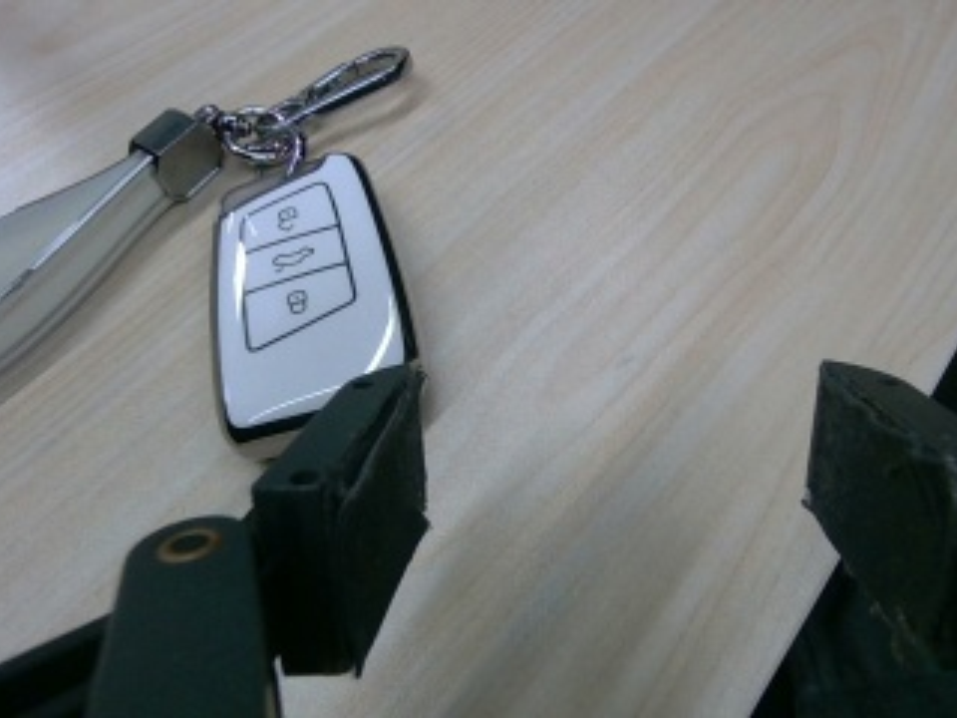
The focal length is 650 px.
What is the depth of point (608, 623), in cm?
12.1
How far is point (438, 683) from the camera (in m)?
0.115
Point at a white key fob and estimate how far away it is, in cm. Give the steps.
Location: (309, 309)
Opposite edges: (212, 333), (398, 277)
Size in the image = √((398 − 212)² + (333 − 277)²) = 194 px
True size ≈ 3.9 cm
Distance = focal length × true size ÷ size in the image = 650 × 3.9 ÷ 194 = 13.1 cm
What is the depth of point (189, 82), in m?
0.179
